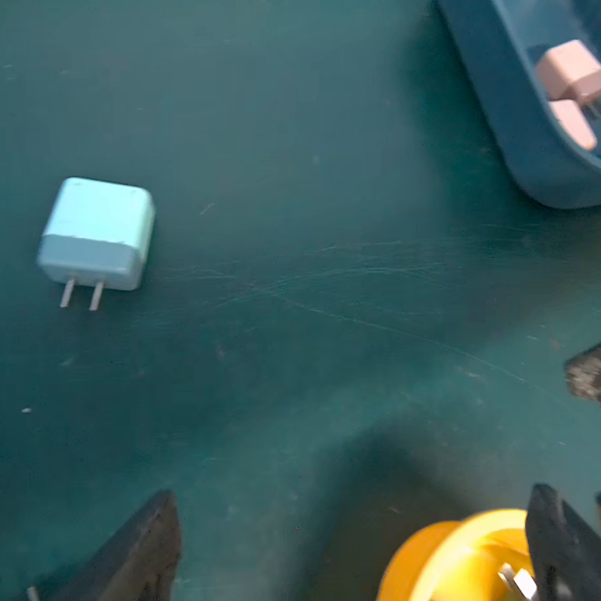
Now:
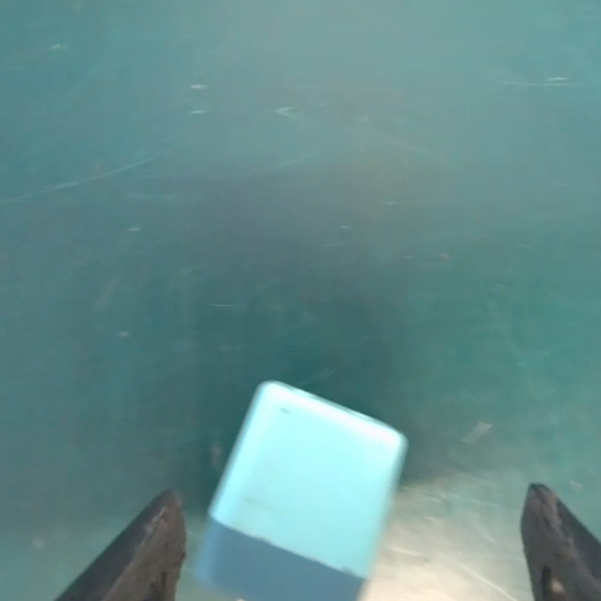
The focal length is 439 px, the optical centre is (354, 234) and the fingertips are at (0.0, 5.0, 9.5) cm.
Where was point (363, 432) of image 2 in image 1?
[121, 183]
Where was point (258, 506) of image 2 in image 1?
[68, 223]
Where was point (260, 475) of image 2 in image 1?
[68, 211]
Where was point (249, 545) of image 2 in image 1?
[65, 240]
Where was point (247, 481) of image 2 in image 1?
[59, 211]
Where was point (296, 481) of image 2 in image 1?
[86, 208]
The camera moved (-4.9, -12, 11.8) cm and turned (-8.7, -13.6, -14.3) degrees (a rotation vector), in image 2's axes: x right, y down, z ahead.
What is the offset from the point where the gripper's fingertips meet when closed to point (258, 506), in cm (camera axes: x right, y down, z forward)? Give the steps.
In image 1: (68, 223)
Lens distortion: small
Corrected for the turn = (68, 223) rotated by (8.7, 13.6, 14.3) degrees = (211, 108)
Shift in y = 108 - 506 = -398 px
Pixels from centre = 108 - 234 = -126 px
Depth = (focal length * move down - pixels from centre * move ahead) / shift = (439 * (-12) - (-126) * 11.8) / (-398) = (-5268 - (-1486.8)) / (-398) = -3781.2 / (-398) = 9.5 cm
Right of the camera: about -2.1 cm
Down from the camera: about 5.5 cm
Offset = (right, down, depth) - fingertips = (-2.1, 5.5, 9.5) - (0.0, 5.0, 9.5) = (-2.1, 0.5, 0.0) cm
If I closed now, would that point be between the fingertips? maybe
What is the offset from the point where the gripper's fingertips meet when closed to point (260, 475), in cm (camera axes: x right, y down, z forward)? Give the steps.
In image 1: (68, 211)
Lens distortion: small
Corrected for the turn = (68, 211) rotated by (8.7, 13.6, 14.3) degrees = (213, 97)
Shift in y = 97 - 475 = -378 px
Pixels from centre = 97 - 234 = -137 px
Depth = (focal length * move down - pixels from centre * move ahead) / shift = (439 * (-12) - (-137) * 11.8) / (-378) = (-5268 - (-1616.6)) / (-378) = -3651.4 / (-378) = 9.7 cm
Right of the camera: about -2.1 cm
Down from the camera: about 4.9 cm
Offset = (right, down, depth) - fingertips = (-2.1, 4.9, 9.7) - (0.0, 5.0, 9.5) = (-2.1, -0.1, 0.2) cm
If I closed now, would that point be between the fingertips? maybe
